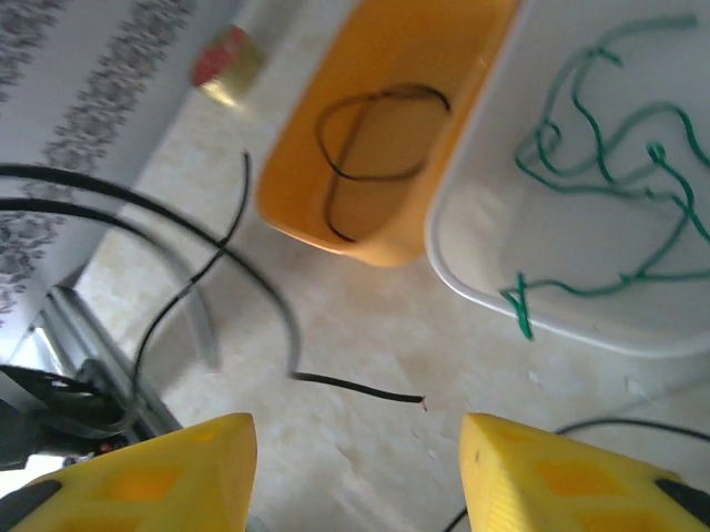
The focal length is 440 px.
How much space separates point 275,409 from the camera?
35.8 centimetres

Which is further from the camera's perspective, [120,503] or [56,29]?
[56,29]

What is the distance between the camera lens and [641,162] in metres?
0.27

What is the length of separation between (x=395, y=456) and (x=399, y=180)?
215 mm

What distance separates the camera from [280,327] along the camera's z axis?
38.7 cm

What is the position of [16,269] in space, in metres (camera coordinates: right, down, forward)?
(-0.497, -0.001, 0.633)

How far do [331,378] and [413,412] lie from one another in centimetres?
7.4

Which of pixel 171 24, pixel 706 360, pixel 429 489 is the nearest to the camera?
pixel 706 360

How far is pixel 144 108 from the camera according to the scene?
2.229ft

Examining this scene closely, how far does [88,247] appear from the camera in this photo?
69.0cm

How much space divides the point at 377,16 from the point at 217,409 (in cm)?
38.4

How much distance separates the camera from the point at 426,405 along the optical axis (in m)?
0.29

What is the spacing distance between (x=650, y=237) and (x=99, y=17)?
715mm

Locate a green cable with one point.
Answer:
[599, 166]

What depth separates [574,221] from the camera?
10.94 inches

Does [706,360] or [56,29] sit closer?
[706,360]

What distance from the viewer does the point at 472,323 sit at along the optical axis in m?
0.29

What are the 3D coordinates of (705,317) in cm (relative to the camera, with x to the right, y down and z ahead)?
(18.0, 2.4, 22.3)
